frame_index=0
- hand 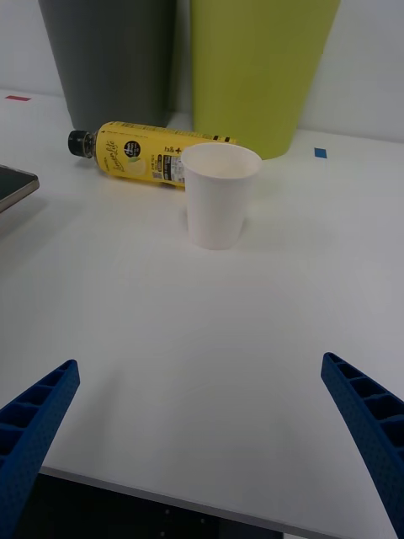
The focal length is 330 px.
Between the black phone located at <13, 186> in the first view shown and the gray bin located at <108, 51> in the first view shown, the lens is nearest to the black phone.
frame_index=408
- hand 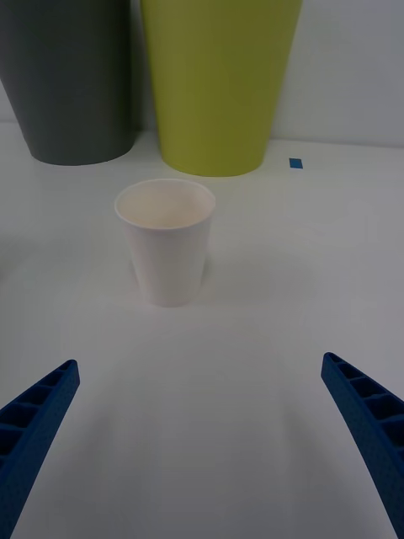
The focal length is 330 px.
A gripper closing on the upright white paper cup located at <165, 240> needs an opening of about 6 centimeters.
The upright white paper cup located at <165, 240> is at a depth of 21 centimeters.
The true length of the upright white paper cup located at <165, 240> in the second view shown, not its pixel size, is 10 centimeters.
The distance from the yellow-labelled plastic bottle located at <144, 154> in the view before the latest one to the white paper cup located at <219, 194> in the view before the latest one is 14 centimeters.
